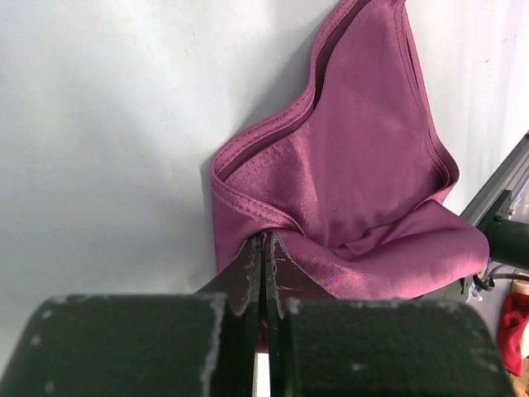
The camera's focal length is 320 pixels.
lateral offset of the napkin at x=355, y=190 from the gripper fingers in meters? 0.062 to the right
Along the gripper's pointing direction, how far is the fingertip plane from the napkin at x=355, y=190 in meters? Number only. 0.053
